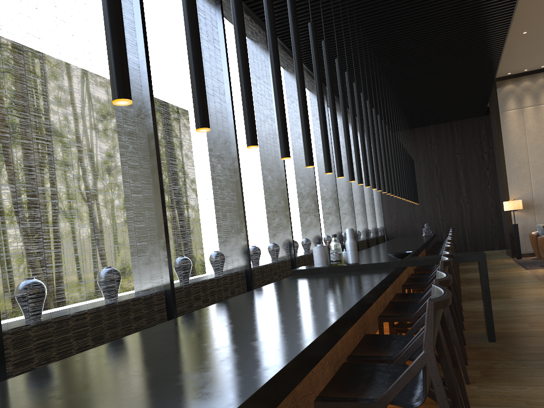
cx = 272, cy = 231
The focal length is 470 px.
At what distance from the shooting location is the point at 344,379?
2.00 m

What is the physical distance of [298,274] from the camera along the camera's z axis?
4.65 m

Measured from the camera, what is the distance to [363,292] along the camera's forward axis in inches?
115

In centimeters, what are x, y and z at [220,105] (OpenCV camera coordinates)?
(-54, -132, 493)

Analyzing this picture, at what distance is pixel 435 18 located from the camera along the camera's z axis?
21.9 feet

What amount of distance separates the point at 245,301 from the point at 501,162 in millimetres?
9689

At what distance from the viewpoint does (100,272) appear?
10.5 feet

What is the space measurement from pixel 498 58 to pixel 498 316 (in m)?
5.81

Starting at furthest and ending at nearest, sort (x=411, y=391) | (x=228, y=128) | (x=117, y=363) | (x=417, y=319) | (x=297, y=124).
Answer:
(x=297, y=124) → (x=228, y=128) → (x=417, y=319) → (x=411, y=391) → (x=117, y=363)

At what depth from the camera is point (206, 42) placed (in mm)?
4774

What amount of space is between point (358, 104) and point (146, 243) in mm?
3316

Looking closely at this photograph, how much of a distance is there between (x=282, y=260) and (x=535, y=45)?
688 centimetres

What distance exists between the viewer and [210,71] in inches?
188

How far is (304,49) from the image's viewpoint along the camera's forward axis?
7.28m

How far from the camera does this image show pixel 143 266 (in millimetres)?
3706

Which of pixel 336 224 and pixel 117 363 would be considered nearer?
pixel 117 363

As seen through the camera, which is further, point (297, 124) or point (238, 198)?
point (297, 124)

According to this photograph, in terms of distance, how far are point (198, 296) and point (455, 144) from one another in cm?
1204

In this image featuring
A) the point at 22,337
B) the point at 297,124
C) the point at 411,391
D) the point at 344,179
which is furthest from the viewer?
the point at 344,179

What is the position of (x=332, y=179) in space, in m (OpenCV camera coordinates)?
(1.19, -1.02, 9.23)

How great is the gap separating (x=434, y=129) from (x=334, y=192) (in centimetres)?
661

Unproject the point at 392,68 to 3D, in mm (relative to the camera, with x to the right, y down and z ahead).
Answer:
(2207, -2990, 8624)
